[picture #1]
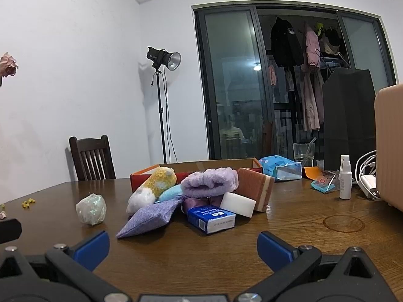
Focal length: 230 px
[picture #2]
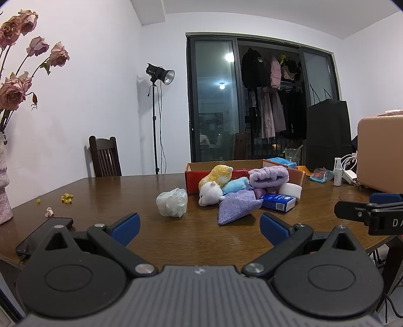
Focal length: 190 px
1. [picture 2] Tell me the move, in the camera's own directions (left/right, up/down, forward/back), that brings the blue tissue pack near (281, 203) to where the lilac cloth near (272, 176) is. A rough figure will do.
0 inches to the left, 2 inches up, 2 inches forward.
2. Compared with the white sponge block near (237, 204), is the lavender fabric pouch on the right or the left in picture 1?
Left.
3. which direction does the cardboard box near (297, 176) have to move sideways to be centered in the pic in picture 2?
Left.
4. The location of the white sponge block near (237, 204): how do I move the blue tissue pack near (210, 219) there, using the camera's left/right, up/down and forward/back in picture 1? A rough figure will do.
2 inches to the right, 1 inch up, 1 inch forward.
